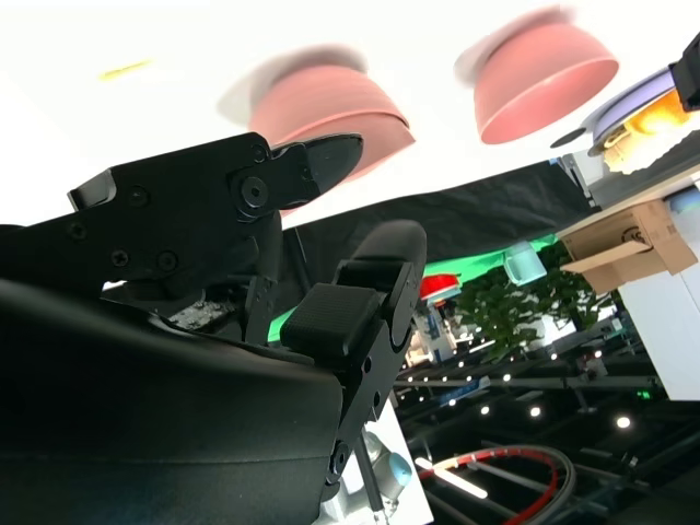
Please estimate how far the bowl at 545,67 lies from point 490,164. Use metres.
About 0.368 metres apart.
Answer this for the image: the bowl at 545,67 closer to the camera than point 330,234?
yep
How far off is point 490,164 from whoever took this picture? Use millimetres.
I'd say 676 millimetres.
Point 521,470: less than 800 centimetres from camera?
yep
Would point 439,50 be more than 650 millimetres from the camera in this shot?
nope
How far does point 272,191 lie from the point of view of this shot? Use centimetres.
Somewhere near 10.0 centimetres.
